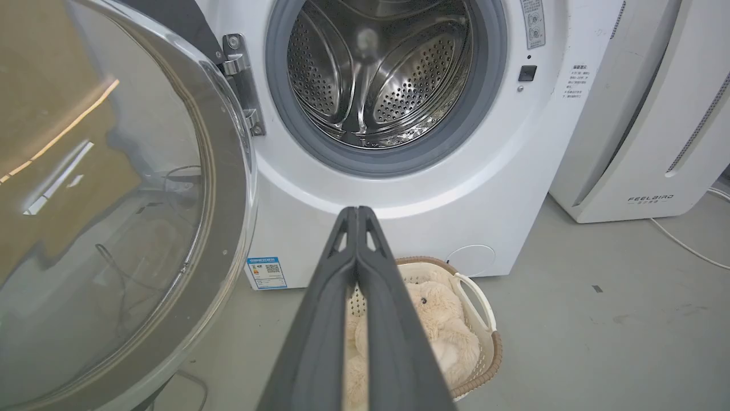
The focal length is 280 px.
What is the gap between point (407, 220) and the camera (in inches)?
21.04

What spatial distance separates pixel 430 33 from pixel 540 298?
67.5cm

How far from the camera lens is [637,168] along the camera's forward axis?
2.217 feet

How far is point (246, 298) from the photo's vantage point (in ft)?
2.234

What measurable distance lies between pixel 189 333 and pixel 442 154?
42.2cm

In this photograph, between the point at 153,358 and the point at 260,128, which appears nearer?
the point at 153,358

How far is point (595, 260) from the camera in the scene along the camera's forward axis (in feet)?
2.354

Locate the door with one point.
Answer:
(114, 217)

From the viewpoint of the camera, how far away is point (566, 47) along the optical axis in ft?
1.180

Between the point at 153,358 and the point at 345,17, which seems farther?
the point at 345,17

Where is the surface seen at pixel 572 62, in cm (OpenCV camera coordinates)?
(29.4, -18.9, 37.0)

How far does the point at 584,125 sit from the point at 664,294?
0.465m

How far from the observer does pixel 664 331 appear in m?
0.550

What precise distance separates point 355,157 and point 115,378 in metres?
0.404

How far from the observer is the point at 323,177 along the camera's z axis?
0.496 metres

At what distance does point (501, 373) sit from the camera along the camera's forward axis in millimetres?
512

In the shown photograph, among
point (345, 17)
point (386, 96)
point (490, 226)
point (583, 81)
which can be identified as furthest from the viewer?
point (386, 96)

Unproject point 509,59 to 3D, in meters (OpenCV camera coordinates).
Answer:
(0.212, -0.200, 0.388)
